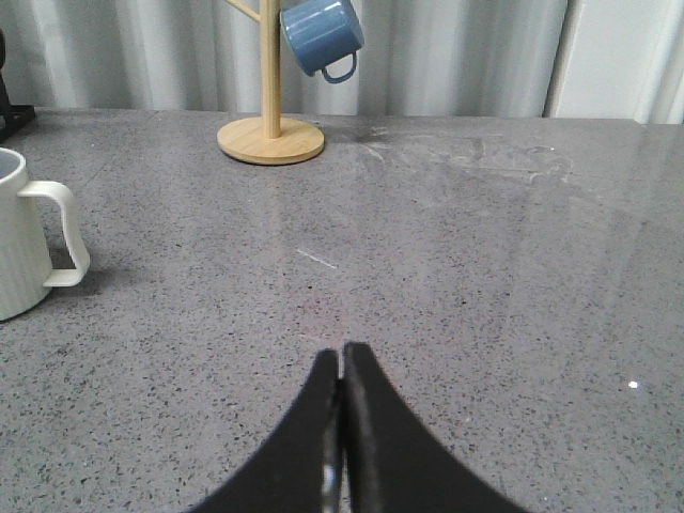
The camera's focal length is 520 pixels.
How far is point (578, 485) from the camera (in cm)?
26.2
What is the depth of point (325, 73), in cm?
58.2
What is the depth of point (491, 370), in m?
0.33
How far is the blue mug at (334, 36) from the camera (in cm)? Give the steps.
True size ≈ 7.3 cm
Edge pixels: (294, 54), (359, 26)
Size in pixels = √((359 - 294)² + (54 - 26)²) = 71 px
Distance = focal length × true size / size in pixels = 520 × 7.3 / 71 = 53.5 cm
